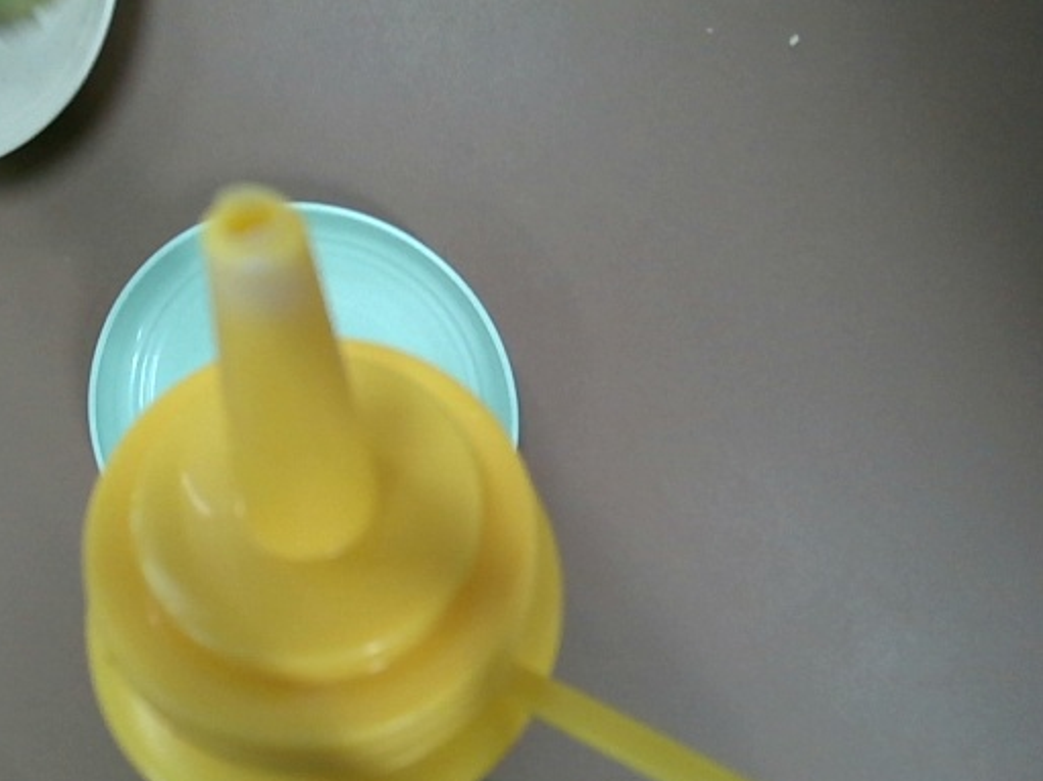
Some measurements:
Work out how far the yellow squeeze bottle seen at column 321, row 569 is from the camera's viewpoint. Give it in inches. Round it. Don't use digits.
Four inches.
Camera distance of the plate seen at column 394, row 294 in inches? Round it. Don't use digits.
Fourteen inches.
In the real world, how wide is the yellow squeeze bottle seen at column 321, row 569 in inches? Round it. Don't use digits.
Three inches.
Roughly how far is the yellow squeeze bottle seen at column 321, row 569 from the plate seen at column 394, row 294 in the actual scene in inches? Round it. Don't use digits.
Eleven inches.
